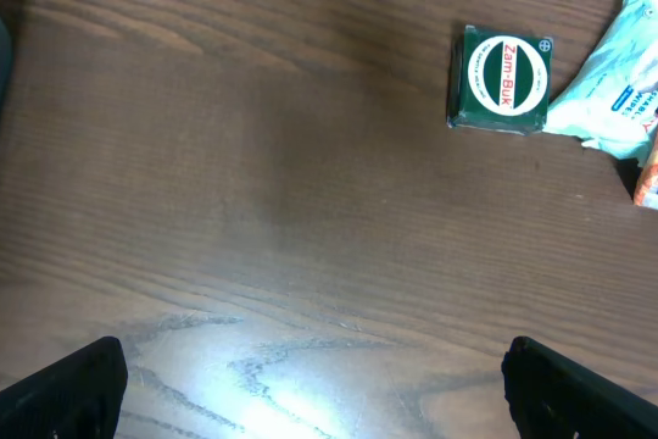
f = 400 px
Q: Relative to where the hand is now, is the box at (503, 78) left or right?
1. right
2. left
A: 1. right
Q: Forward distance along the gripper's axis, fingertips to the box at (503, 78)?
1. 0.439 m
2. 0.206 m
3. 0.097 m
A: 2. 0.206 m
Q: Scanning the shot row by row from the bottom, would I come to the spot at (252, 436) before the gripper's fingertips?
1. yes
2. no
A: 1. yes
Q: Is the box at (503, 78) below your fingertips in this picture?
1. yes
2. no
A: 2. no
